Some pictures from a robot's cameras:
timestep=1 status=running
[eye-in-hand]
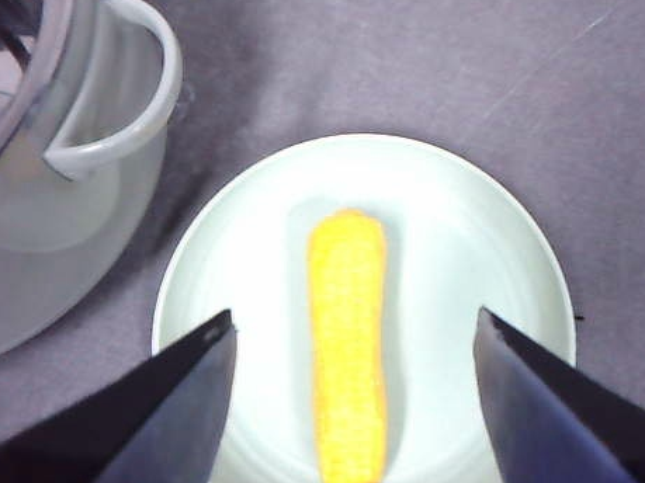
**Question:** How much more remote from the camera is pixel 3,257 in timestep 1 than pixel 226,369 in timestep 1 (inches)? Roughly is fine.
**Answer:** 5 inches

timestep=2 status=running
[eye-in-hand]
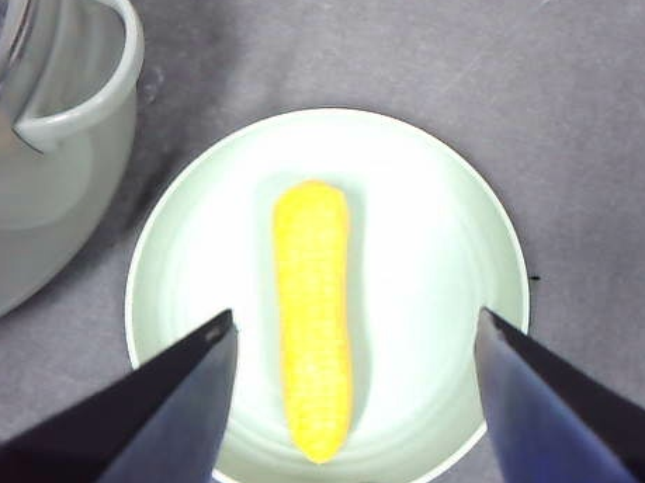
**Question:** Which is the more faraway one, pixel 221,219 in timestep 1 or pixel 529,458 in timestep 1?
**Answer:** Pixel 221,219 in timestep 1

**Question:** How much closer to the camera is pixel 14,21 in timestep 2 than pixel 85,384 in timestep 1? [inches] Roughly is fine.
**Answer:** 4 inches

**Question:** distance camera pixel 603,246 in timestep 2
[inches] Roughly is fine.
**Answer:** 14 inches

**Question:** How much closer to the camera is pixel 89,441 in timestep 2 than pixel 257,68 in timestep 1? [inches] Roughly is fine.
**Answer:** 12 inches

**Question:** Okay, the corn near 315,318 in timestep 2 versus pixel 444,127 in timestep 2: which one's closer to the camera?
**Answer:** The corn near 315,318 in timestep 2

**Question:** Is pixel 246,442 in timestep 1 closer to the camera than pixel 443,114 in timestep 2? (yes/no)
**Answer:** Yes

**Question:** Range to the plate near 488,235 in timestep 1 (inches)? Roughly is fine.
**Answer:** 13 inches

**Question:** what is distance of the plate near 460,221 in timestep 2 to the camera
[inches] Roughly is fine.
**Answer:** 13 inches

